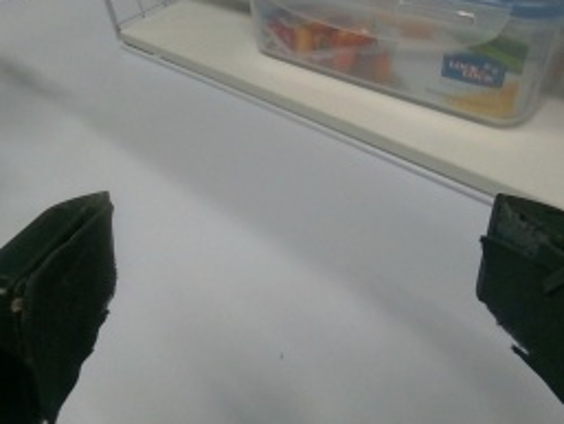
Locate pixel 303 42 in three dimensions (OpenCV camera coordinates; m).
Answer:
(0.013, -0.107, 0.301)

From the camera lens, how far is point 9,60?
40.0 cm

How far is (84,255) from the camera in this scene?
7.8 centimetres

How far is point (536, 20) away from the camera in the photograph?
21.3 centimetres

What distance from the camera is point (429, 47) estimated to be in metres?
0.246

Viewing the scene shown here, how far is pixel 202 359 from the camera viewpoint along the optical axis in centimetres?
19.0

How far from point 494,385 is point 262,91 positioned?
0.212 meters

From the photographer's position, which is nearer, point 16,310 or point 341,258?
point 16,310

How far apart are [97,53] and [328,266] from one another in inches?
11.69

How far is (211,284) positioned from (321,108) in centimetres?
12.9

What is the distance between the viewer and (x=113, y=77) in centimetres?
36.0

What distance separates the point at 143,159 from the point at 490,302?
23.2cm

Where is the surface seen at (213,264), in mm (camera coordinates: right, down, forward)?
(-32, 24, 223)

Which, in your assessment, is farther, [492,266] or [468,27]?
[468,27]

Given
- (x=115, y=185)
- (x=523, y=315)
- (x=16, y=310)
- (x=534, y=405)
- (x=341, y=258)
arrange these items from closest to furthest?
1. (x=16, y=310)
2. (x=523, y=315)
3. (x=534, y=405)
4. (x=341, y=258)
5. (x=115, y=185)

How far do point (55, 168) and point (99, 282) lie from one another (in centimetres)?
23.2

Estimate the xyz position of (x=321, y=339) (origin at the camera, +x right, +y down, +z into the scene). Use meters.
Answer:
(0.015, 0.050, 0.192)

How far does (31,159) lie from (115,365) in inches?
6.69

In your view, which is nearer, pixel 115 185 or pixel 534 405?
pixel 534 405

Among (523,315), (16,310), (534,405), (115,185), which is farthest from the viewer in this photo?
(115,185)

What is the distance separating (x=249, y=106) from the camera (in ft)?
1.031

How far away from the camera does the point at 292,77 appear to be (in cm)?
31.1

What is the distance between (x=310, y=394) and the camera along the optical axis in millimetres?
177
